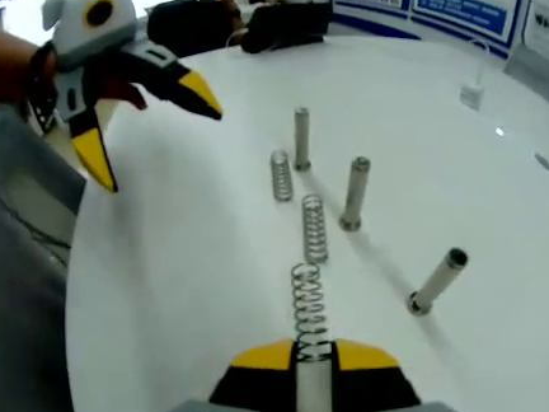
[request] What's the as-the-crow-flies distance from the spot at (301,406) to the spot at (365,204)? I need it in inches.
[reply] That's roughly 6.2in.
[request] From the camera, how far is the spot at (530,312)? I need it in inches.
[reply] I'd estimate 4.6in.
[request] what depth is the spot at (446,318) at
I need it in inches.
[reply] Approximately 5.3in.
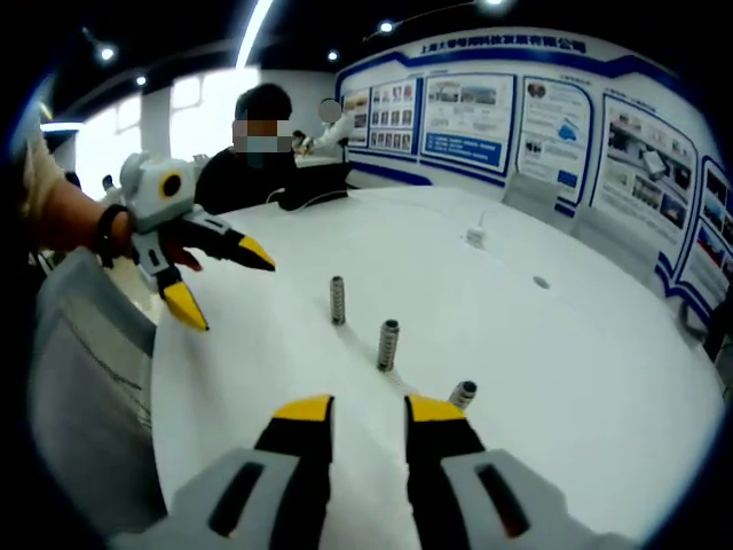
[request] What's the as-the-crow-flies distance from the spot at (283,345) to the spot at (205,411)? I need it in inches.
[reply] That's roughly 4.3in.
[request] From the camera, how far is the spot at (283,345)? I need it in inches.
[reply] I'd estimate 9.2in.
[request] what depth is the spot at (558,367) at
I need it in inches.
[reply] Approximately 8.3in.
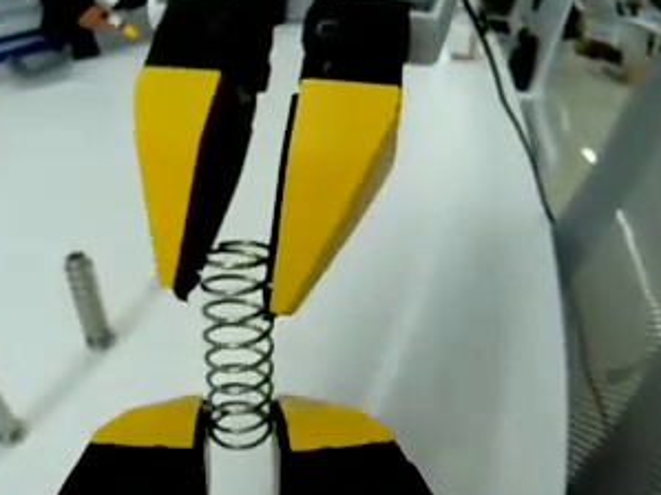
[request] What's the as-the-crow-flies distance from the spot at (63,286) to the spot at (32,244)? I need it in inches.
[reply] That's roughly 2.9in.
[request] From the camera, how far is the spot at (441,467)? I need it in inches.
[reply] I'd estimate 7.3in.
[request] what depth is the spot at (372,146) at
I need it in inches.
[reply] Approximately 3.3in.
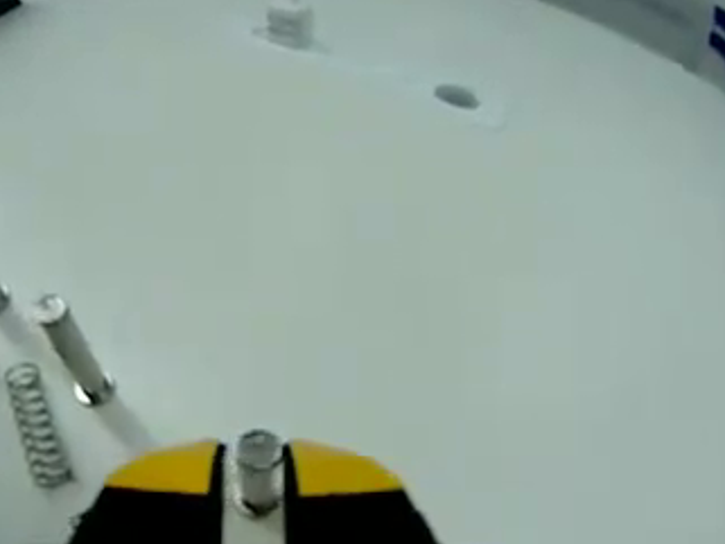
[request] What's the as-the-crow-flies distance from the spot at (179,362) to the spot at (443,475)? I need it in inches.
[reply] That's roughly 4.6in.
[request] From the camera, how far is the spot at (186,378)? I need it in inches.
[reply] I'd estimate 7.2in.
[request] what depth is the spot at (513,66) at
I need it in inches.
[reply] Approximately 18.3in.
